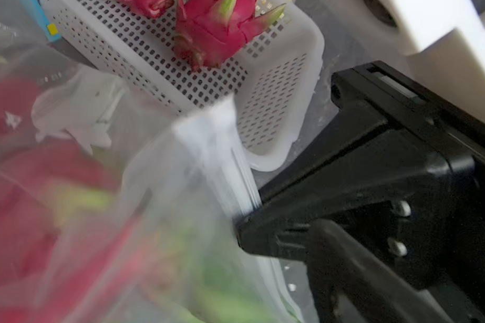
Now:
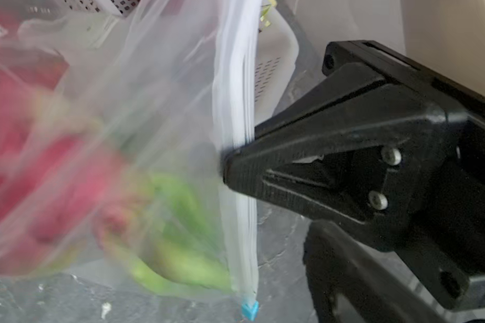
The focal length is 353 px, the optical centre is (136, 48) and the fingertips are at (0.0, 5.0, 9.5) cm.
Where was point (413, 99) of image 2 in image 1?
[414, 150]
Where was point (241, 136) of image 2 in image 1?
[248, 204]
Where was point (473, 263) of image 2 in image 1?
out of view
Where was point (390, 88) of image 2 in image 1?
[391, 135]
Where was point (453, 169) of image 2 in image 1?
[469, 213]
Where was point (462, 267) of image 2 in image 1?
out of view
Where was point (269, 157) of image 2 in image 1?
[278, 221]
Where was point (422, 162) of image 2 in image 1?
[434, 211]
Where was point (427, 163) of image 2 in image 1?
[440, 211]
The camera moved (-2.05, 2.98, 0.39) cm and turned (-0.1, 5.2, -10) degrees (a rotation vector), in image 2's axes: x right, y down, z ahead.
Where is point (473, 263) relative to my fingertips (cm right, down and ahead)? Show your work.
Same point in image 1: out of view, so can't triangulate
Depth by eye ≈ 12.5 cm
Right of the camera ≈ 12.0 cm
Down from the camera ≈ 7.2 cm
Offset = (right, down, depth) − fingertips = (12.0, 7.2, 12.5) − (0.0, 5.0, 9.5) = (12.0, 2.2, 3.0) cm
Between the fingers? no
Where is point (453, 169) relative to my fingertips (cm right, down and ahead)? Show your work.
Same point in image 1: (469, 213)
Lens distortion: small
With the camera's turn undone = (469, 213) rotated by (0.1, -5.2, 10) degrees = (383, 249)
Parallax in y = 249 − 169 = 80 px
Pixels from centre = 249 − 48 = 201 px
Depth = (focal length × move down − pixels from centre × move ahead) ÷ parallax = (353 × 2.98 − 201 × 0.39) ÷ 80 = (1051.94 − 78.39) ÷ 80 = 973.55 ÷ 80 = 12.2 cm
Right of the camera ≈ 11.0 cm
Down from the camera ≈ 4.0 cm
Offset = (right, down, depth) − fingertips = (11.0, 4.0, 12.2) − (0.0, 5.0, 9.5) = (11.0, -1.0, 2.7) cm
Between the fingers? no
